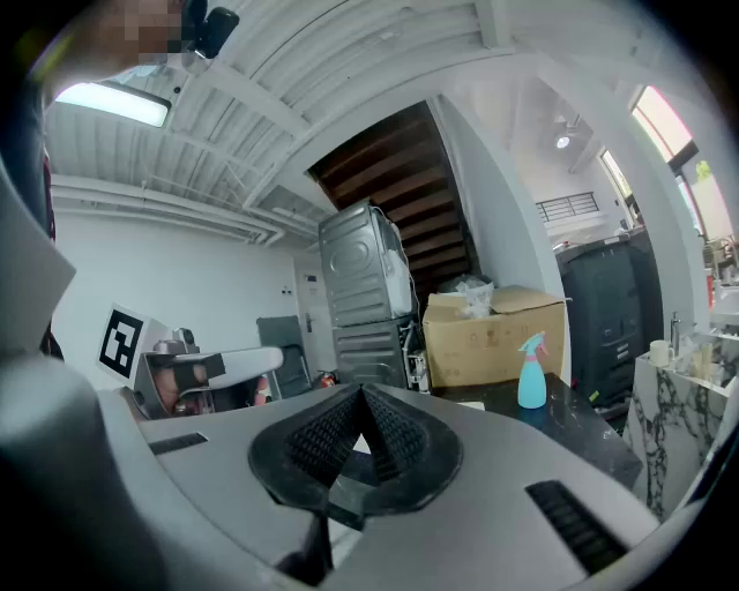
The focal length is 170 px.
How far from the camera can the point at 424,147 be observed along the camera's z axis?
4.331ft

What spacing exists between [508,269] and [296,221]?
7.778 feet

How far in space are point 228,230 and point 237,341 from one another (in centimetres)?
142.1

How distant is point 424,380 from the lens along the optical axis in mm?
613

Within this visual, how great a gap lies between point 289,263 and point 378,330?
2217 mm

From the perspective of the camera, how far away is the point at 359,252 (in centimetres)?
112.4

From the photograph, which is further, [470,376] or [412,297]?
[412,297]

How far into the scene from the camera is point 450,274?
2435 mm

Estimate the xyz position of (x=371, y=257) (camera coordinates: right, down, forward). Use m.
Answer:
(0.015, -0.232, 1.085)

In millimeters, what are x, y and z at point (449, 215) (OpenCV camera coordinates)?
(960, -945, 1859)

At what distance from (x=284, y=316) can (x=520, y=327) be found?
7.887ft

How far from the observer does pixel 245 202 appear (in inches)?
59.29

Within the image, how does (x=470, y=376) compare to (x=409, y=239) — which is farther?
(x=409, y=239)

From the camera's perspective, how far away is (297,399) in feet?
0.267

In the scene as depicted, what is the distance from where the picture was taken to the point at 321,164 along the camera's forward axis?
1.576 meters

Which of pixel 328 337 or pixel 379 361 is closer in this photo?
pixel 379 361

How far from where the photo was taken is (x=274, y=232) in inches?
85.87
